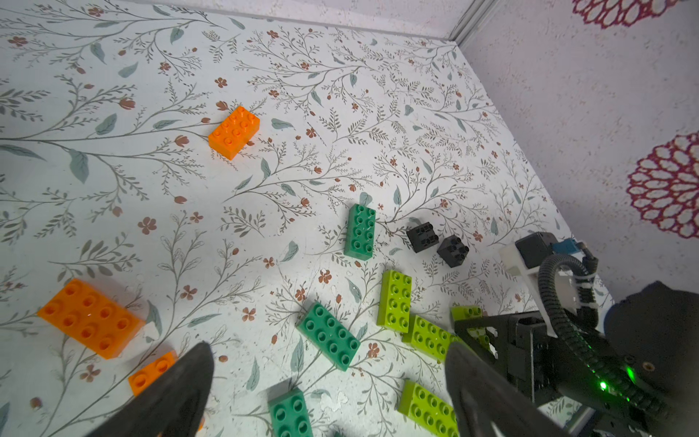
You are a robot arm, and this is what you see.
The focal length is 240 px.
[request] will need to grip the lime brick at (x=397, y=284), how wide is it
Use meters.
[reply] 0.037 metres
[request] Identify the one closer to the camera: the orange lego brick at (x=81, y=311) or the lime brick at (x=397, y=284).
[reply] The orange lego brick
